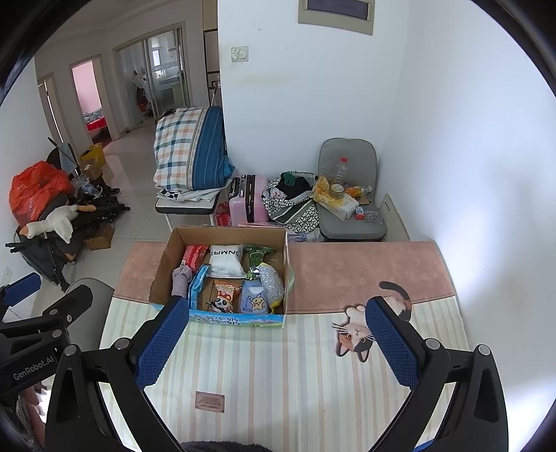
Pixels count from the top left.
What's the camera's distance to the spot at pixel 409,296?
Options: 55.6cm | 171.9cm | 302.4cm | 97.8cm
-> 55.6cm
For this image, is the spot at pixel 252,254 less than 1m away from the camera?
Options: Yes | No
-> Yes
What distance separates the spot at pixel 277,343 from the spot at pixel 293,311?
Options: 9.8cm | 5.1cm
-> 9.8cm
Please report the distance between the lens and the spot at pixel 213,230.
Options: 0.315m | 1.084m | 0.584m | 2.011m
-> 0.584m
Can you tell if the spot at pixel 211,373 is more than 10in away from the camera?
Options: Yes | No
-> Yes
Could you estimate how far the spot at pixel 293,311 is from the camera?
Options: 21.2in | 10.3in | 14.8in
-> 21.2in
